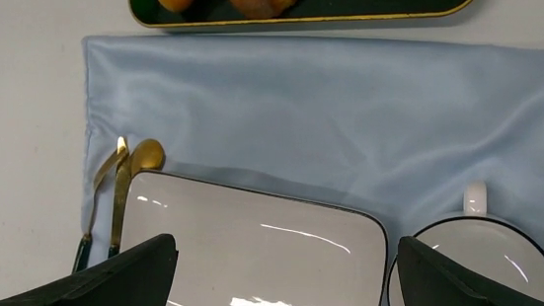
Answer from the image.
<question>To group a napkin with the white cup, which side of the photo, right or left, should it be placed on?</question>
<answer>right</answer>
<question>If the camera were level and pointing due south, would the white cup be toward the west or east?</question>
<answer>west</answer>
